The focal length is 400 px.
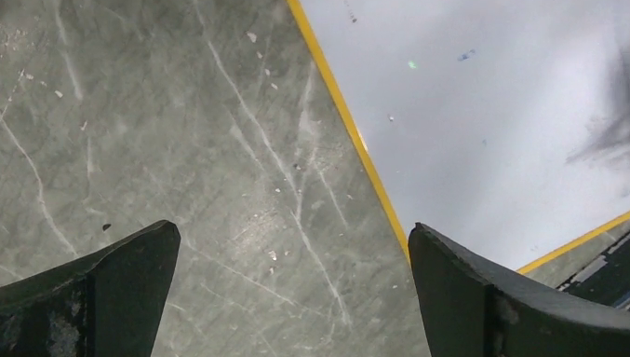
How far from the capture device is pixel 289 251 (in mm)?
284

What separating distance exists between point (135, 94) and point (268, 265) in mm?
142

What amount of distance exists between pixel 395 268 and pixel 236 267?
0.119 m

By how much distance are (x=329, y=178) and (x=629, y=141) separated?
0.228 metres

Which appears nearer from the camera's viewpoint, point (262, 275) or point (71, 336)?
point (71, 336)

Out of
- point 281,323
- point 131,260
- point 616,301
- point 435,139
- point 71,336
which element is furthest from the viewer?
point 616,301

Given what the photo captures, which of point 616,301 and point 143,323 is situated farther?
point 616,301

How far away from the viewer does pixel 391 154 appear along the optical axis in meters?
0.268

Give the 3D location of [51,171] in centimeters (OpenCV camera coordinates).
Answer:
(-15.6, -0.4, 23.3)

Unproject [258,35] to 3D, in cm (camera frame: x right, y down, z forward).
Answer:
(-3.2, -8.1, 22.7)

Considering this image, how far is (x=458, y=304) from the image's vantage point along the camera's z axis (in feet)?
0.333

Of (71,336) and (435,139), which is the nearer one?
(71,336)

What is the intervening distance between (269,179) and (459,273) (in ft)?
0.574

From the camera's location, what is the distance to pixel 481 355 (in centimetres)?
8.8

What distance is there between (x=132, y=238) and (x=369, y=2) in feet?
0.603

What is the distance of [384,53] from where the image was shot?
24.2cm

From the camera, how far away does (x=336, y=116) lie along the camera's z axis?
25.4 cm

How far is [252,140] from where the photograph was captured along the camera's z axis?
24.9 centimetres

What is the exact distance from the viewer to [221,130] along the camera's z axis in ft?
0.797

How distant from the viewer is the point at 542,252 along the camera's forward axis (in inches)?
12.81

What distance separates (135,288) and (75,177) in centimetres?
15.9

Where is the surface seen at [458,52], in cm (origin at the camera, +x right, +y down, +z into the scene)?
(8.9, -7.8, 25.0)

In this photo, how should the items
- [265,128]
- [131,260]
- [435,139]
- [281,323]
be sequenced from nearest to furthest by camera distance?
[131,260], [265,128], [435,139], [281,323]
